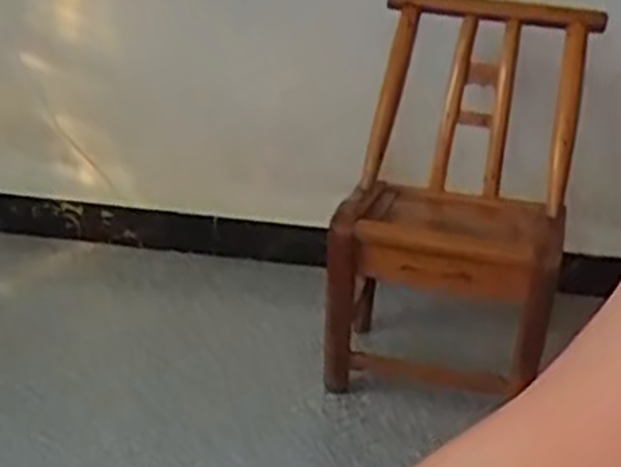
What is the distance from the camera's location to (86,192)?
1.902m

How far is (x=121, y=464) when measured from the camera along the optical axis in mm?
1317

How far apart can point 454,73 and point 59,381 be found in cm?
94.3

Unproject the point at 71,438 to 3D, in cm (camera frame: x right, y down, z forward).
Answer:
(-36.6, 31.4, 136.1)

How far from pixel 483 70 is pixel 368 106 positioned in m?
0.879

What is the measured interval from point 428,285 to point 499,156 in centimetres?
39.3

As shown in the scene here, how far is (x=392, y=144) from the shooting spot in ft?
5.699

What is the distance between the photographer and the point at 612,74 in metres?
1.709

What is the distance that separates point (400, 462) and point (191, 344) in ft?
1.725

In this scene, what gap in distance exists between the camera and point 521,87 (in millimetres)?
1732

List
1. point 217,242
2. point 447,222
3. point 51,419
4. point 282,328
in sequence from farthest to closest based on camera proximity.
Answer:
point 217,242, point 282,328, point 447,222, point 51,419

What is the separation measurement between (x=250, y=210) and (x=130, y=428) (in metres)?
0.663

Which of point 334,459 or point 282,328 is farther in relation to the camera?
point 282,328

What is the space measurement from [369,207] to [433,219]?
123mm

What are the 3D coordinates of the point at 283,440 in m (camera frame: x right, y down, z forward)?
(-0.042, 0.326, 1.391)

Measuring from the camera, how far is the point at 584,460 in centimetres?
29.7

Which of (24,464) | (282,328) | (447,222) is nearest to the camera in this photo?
(24,464)

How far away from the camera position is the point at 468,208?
5.416 feet

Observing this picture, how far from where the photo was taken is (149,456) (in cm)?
134.4

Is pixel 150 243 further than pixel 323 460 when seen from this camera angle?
Yes

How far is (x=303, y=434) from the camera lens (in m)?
1.401

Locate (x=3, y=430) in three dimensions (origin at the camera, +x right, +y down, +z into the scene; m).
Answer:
(-0.468, 0.300, 1.357)

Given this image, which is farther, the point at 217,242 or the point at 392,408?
the point at 217,242
